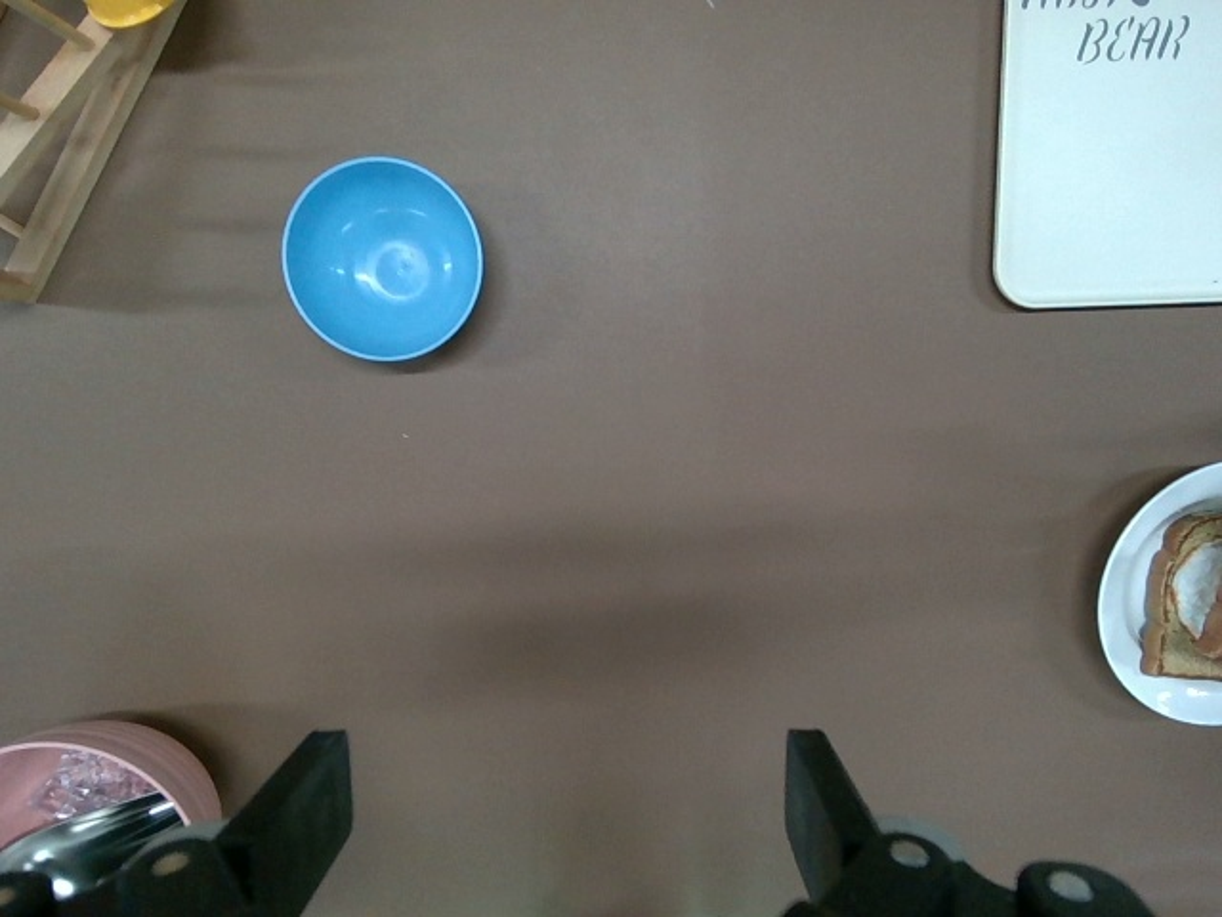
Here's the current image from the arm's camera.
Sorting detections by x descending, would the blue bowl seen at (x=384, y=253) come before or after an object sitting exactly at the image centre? after
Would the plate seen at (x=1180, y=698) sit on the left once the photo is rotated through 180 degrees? yes
